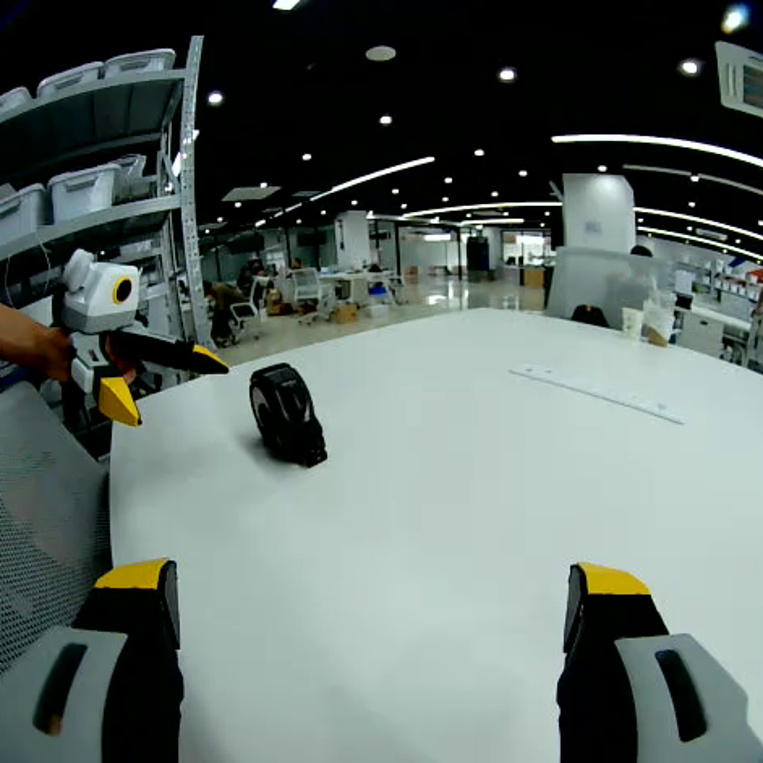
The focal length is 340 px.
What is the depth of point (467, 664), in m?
0.131
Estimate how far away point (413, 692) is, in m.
0.120
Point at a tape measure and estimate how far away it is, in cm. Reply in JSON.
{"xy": [290, 413], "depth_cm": 31.5}
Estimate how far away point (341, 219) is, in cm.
508.6
